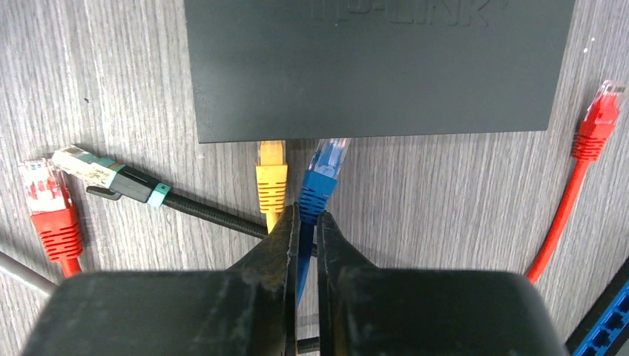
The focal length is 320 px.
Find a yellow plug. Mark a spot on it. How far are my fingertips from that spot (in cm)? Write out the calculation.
Where the fingertips would meet: at (309, 215), depth ≈ 14.9 cm
Yellow plug: at (271, 168), depth ≈ 13.5 cm
Forward = object depth − fingertip depth = 13.5 − 14.9 = -1.4 cm
Right of the fingertips ≈ -1.6 cm
Down from the fingertips ≈ -2.1 cm
Total distance = √(forward² + right² + down²) = √((-1.4)² + (-1.6)² + (-2.1)²) = 3.0 cm
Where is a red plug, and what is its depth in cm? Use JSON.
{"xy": [53, 209], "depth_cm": 13.1}
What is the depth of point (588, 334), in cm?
22.2
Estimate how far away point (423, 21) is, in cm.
12.6
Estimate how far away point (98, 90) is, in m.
0.13
